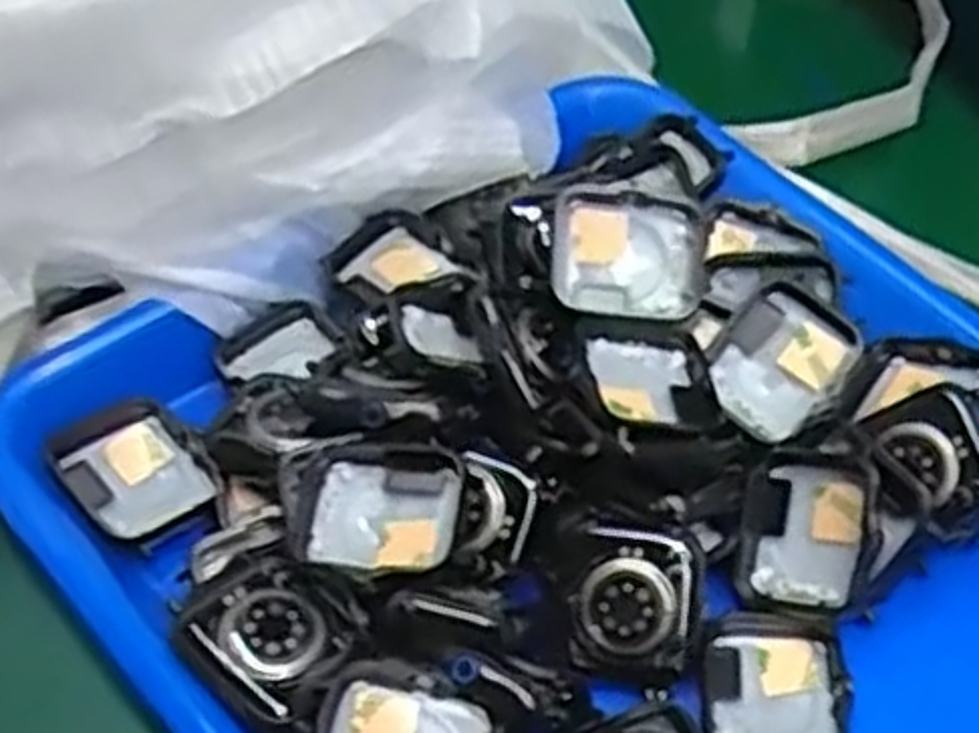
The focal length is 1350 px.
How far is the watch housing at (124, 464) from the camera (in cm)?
39.1
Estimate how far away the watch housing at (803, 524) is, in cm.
36.1
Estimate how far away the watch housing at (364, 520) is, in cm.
35.4
